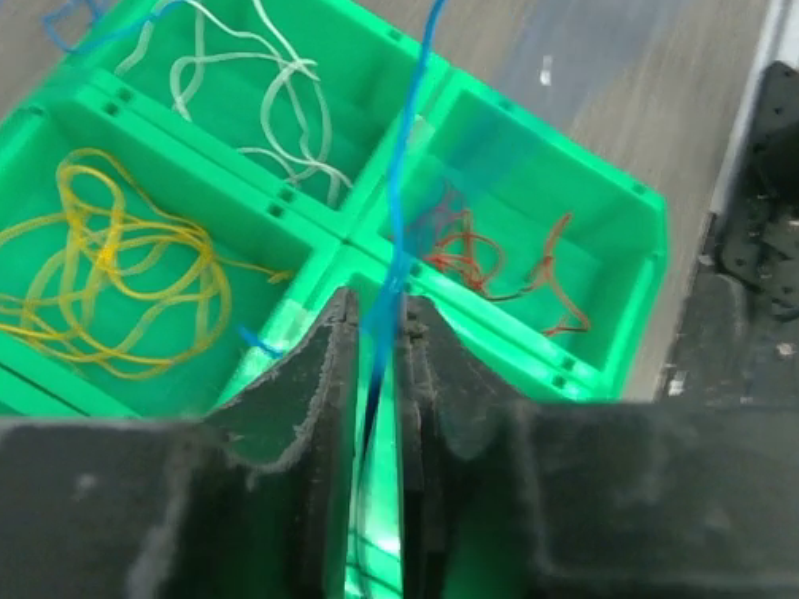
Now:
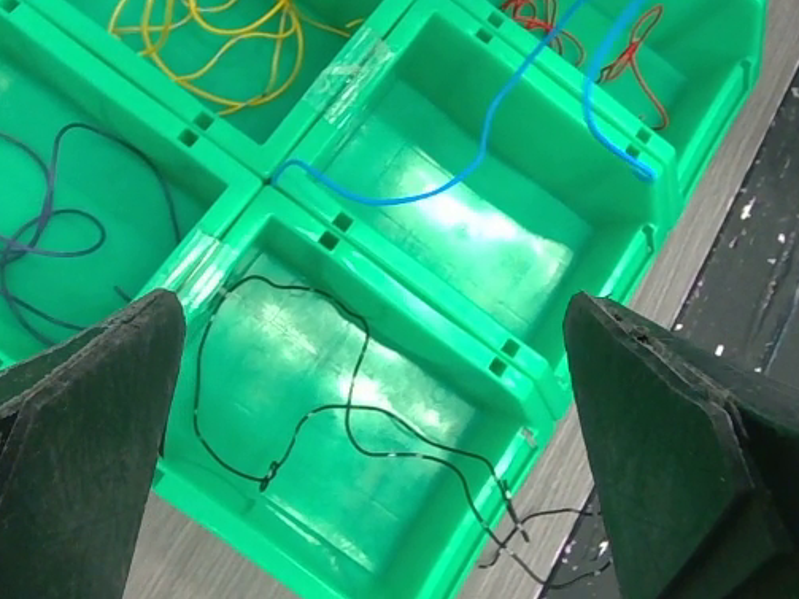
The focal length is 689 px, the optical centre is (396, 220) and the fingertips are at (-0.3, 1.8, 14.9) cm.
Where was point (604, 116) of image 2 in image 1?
[526, 349]
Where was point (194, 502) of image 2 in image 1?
out of view
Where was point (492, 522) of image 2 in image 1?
out of view
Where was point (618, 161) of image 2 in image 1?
[547, 393]
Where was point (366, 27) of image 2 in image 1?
[287, 297]
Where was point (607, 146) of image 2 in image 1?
[535, 382]
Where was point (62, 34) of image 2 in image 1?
out of view
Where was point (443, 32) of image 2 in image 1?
[363, 291]
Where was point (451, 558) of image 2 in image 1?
out of view
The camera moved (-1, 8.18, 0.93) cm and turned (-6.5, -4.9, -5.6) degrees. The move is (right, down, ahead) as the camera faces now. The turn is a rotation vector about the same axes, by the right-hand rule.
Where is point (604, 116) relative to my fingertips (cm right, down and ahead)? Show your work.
In image 1: (526, 349)
Lens distortion: small
With the camera's turn undone = (526, 349) rotated by (6.5, 4.9, 5.6) degrees = (576, 286)
Shift in y = 286 - 116 = 170 px
Pixels from centre = 286 - 220 = 66 px
Depth = (focal length * move down - pixels from centre * move ahead) / shift = (689 * 8.18 - 66 * 0.93) / 170 = (5636.02 - 61.38) / 170 = 5574.64 / 170 = 32.8 cm
Right of the camera = (x - centre x) * depth / focal length = (604 - 396) * 32.8 / 689 = 9.9 cm
Down from the camera = (y - centre y) * depth / focal length = (116 - 220) * 32.8 / 689 = -5.0 cm
Offset = (right, down, depth) - fingertips = (9.9, -5.0, 32.8) - (-0.3, 1.8, 14.9) = (10.2, -6.8, 17.9) cm
If I closed now, would that point be between the fingertips? no
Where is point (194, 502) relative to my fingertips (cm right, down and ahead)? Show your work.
In image 1: out of view, so can't triangulate
Depth ~ 25.4 cm
Right of the camera = (x - centre x) * depth / focal length = (194 - 396) * 25.4 / 689 = -7.4 cm
Down from the camera = (y - centre y) * depth / focal length = (502 - 220) * 25.4 / 689 = 10.4 cm
Offset = (right, down, depth) - fingertips = (-7.4, 10.4, 25.4) - (-0.3, 1.8, 14.9) = (-7.1, 8.6, 10.5) cm
If I closed now, would that point be between the fingertips? no
